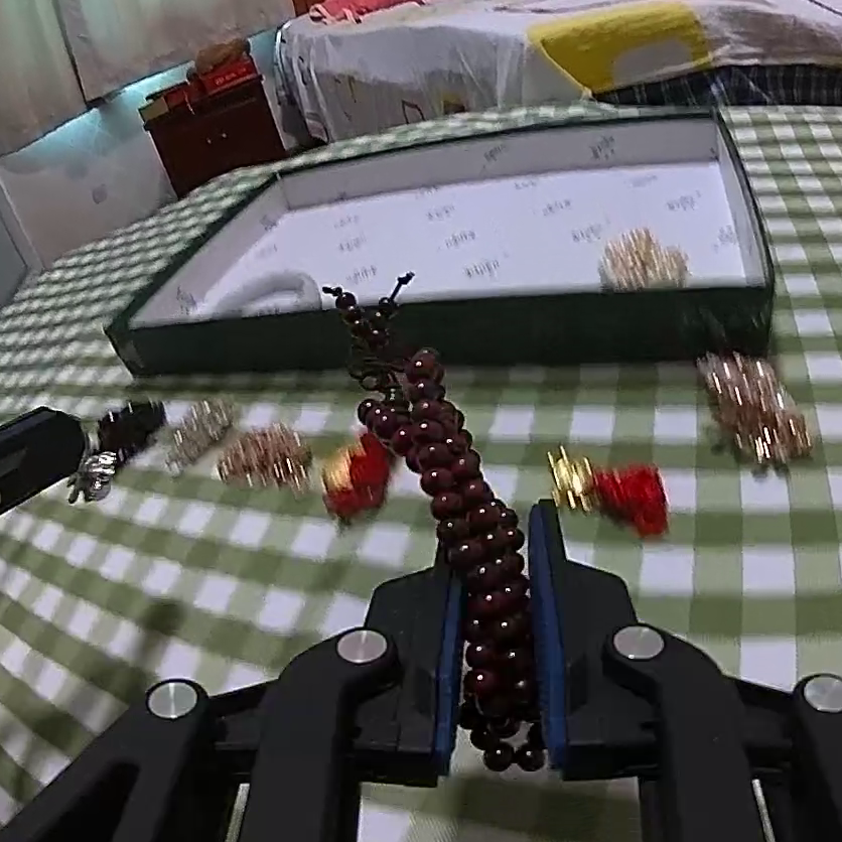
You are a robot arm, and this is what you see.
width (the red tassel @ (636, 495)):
2.0 cm
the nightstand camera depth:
197.5 cm
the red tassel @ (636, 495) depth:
17.5 cm
